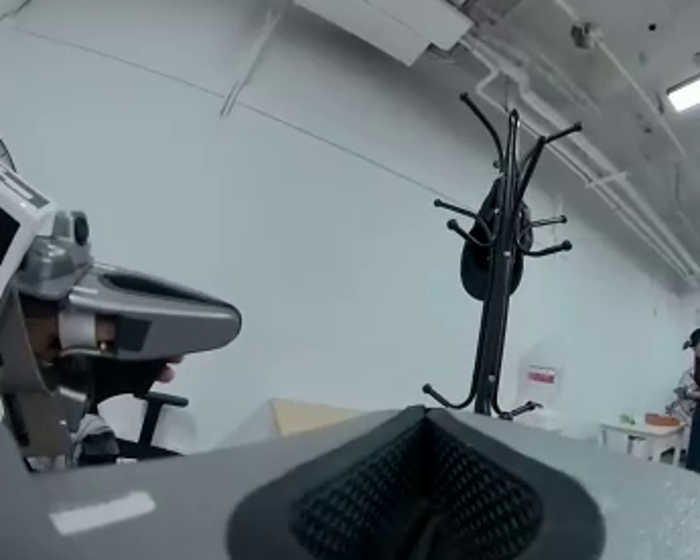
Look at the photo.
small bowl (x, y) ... Small bowl not visible.
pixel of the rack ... (492, 260)
